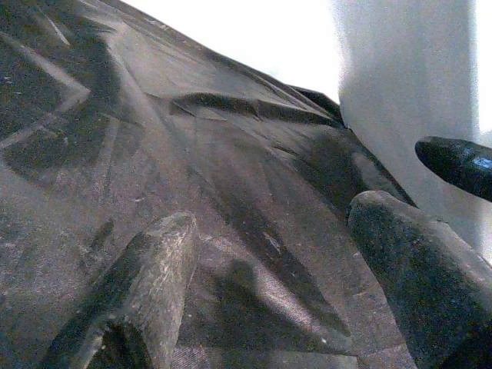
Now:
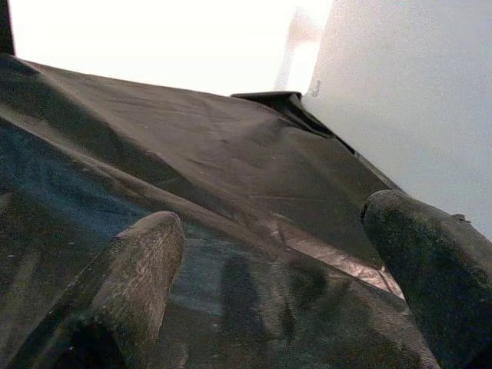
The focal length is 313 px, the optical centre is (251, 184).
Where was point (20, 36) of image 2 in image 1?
out of view
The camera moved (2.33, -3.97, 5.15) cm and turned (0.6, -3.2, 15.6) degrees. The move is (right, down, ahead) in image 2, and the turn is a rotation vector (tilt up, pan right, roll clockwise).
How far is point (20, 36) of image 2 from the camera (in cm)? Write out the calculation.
Same point in image 1: out of view, so can't triangulate
Estimated depth ~ 47.3 cm
